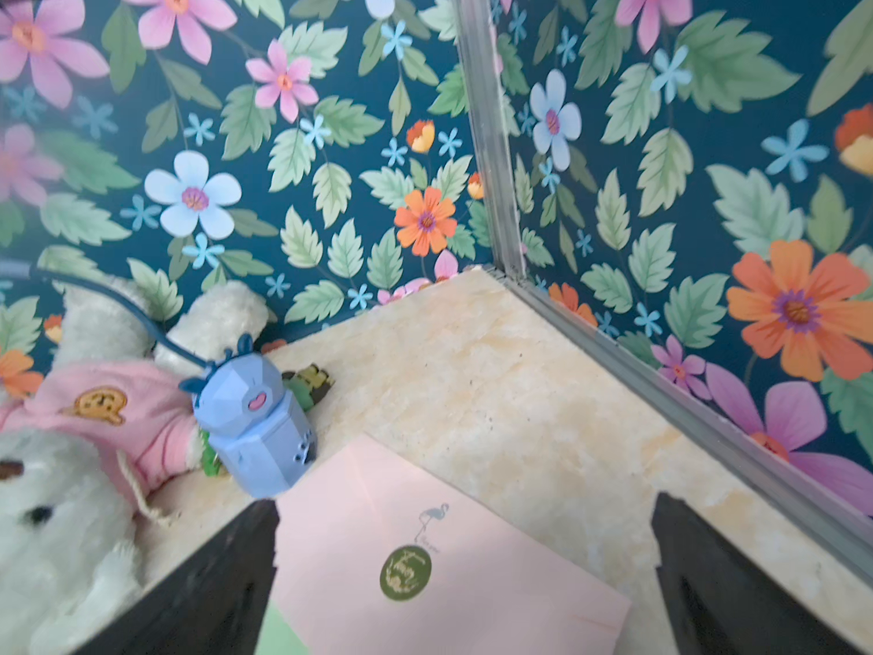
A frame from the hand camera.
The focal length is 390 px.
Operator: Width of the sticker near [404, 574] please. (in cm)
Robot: ~3 centimeters
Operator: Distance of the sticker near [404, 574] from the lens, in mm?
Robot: ~230 millimeters
